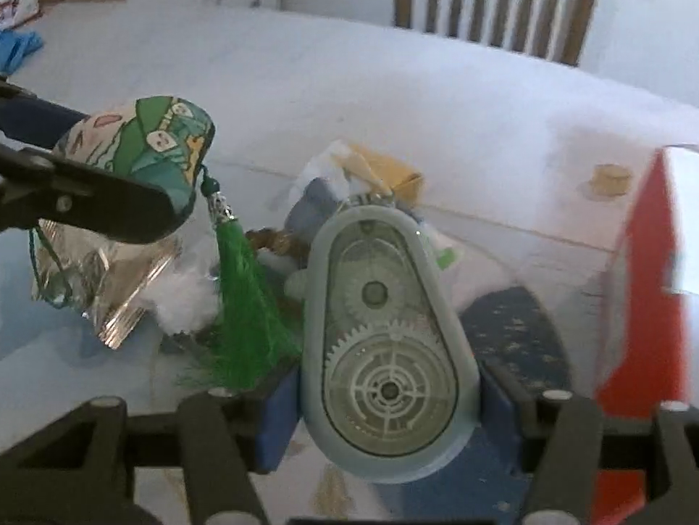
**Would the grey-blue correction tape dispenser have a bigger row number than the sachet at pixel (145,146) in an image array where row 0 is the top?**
yes

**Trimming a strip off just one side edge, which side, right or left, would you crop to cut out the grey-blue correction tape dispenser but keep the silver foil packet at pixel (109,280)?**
right

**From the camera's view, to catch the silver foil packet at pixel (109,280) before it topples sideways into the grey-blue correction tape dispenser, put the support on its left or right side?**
right

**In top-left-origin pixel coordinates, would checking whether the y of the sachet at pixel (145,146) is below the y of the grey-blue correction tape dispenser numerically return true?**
yes

